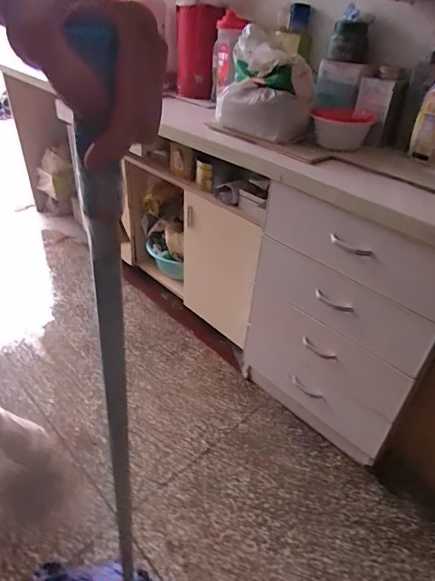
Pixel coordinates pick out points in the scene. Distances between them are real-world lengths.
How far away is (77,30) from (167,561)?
1.101 m

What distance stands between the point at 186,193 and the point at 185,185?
29 mm

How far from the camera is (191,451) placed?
1.229 meters

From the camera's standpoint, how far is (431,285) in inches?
33.10

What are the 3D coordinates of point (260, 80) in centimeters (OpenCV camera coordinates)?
(11.0, -54.3, 108.3)

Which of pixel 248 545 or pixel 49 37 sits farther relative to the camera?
pixel 248 545

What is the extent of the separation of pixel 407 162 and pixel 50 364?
1284mm

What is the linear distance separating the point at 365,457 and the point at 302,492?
0.673ft

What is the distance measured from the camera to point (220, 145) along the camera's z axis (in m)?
1.112

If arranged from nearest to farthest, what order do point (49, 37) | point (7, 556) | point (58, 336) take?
point (49, 37) → point (7, 556) → point (58, 336)

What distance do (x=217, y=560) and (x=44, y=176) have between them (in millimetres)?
1944

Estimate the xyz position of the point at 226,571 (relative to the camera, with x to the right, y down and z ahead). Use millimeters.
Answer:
(21, 665, 983)

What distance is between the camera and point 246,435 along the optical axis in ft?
4.172

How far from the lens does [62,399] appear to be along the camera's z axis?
1.348 metres

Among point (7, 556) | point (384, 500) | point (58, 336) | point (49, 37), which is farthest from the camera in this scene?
point (58, 336)

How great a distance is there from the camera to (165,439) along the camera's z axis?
4.123 ft

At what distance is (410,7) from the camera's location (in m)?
1.023

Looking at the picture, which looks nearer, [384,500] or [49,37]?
[49,37]

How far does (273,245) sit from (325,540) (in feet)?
2.500

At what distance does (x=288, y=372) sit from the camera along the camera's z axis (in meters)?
1.232

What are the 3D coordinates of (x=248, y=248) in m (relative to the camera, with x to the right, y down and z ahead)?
(0.090, -0.123, 1.213)

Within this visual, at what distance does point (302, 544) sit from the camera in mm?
1033
